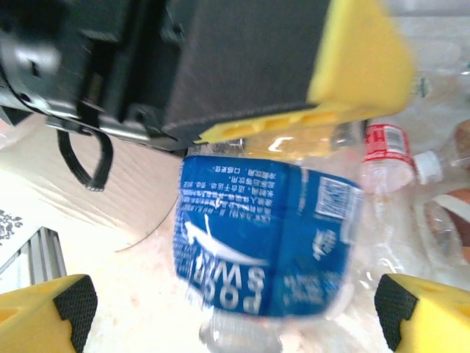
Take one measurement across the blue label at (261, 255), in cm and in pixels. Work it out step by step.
Physical size ≈ 4.4 cm
Edges: (253, 314), (274, 162)
Size in pixels = √((274 - 253)² + (314 - 162)²) = 153 px
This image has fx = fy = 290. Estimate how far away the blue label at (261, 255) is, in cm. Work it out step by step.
Depth = focal length · physical size / size in pixels = 290 · 4.4 / 153 = 8.3 cm
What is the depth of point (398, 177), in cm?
26.8
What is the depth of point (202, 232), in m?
0.085
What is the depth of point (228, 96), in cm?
6.9
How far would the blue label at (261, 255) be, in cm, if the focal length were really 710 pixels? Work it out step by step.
Depth = focal length · physical size / size in pixels = 710 · 4.4 / 153 = 20.4 cm
